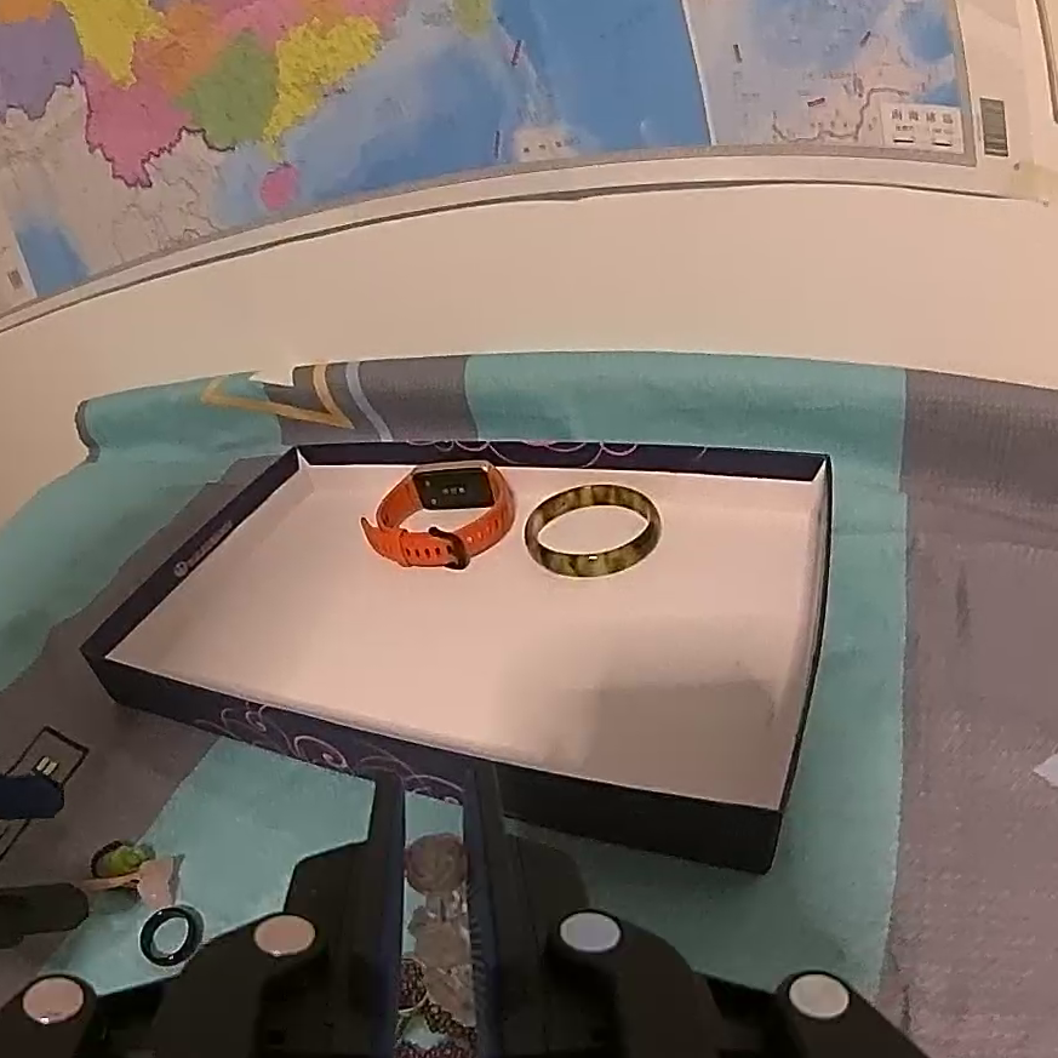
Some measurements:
### will need to grip the orange watch located at 459,486, how wide is it
I need it in mm.
71

